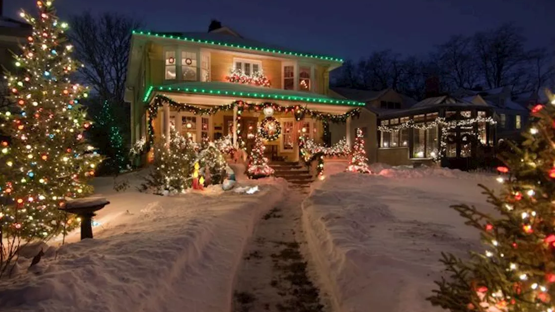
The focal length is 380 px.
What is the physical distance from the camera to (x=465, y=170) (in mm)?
22566

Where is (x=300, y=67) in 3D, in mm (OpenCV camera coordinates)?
(1287, -4939, 21020)

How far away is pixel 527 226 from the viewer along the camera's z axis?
2930 millimetres

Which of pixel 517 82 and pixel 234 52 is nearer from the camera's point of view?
pixel 234 52

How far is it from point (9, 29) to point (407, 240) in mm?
19935

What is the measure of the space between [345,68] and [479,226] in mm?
57667

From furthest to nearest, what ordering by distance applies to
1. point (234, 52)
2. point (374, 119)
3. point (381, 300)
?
1. point (374, 119)
2. point (234, 52)
3. point (381, 300)

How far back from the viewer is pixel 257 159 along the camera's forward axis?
15.6 m

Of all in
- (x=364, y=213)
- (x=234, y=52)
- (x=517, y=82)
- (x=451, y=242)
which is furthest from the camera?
(x=517, y=82)

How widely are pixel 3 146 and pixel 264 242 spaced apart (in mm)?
6054

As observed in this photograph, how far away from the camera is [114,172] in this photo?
23216 millimetres

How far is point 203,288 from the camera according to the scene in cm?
528

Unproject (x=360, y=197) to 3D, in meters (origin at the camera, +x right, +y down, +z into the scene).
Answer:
(2.44, 1.23, 11.28)

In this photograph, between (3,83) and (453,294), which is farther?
(3,83)

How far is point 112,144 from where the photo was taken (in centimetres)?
2589

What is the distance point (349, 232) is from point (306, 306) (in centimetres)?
222

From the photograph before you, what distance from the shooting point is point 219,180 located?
1356cm

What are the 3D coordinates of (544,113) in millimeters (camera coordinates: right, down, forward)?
(2112, -341, 3038)

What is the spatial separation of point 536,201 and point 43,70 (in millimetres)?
9775

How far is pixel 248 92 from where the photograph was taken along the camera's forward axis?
16983 mm

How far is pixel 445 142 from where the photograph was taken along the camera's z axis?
25.1 m

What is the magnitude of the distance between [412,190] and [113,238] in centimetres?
988
